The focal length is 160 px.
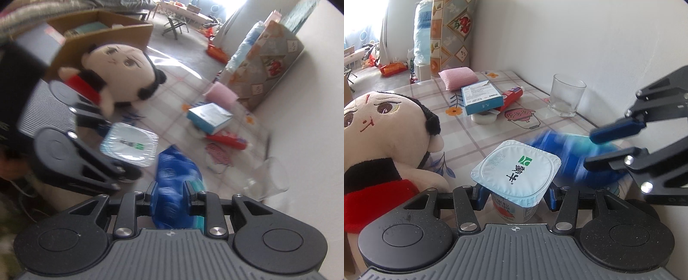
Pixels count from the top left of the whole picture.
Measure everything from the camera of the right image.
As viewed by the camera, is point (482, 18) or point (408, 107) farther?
point (482, 18)

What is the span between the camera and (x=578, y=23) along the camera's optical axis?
0.291 m

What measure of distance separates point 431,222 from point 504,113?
0.898 feet

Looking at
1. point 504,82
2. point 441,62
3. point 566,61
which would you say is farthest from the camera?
point 441,62

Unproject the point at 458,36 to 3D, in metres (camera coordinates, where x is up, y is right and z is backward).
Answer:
(0.457, -0.254, -0.555)

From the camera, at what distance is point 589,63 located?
0.317 metres

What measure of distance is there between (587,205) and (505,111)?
26.5 centimetres

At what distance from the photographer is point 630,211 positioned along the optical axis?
0.200 feet

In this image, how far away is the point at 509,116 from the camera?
314 mm

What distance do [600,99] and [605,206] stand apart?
32.3 cm

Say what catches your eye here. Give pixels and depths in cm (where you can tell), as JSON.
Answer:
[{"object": "pink sponge", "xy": [459, 77], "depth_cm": 35.3}, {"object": "plush doll", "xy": [382, 133], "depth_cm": 10.1}, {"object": "patterned tablecloth", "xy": [477, 138], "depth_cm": 25.1}, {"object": "blurred blue soft packet", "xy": [565, 155]}, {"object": "empty glass", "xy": [566, 95]}, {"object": "tape roll", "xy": [484, 117], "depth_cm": 27.6}]

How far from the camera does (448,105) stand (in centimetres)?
31.1

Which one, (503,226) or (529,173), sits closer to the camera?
(503,226)

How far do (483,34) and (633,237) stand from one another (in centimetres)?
76.8

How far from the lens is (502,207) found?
12.0 cm

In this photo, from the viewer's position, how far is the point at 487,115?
11.04 inches

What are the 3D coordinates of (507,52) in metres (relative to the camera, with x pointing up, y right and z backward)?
(0.319, -0.034, -0.514)

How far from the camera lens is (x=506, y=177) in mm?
118
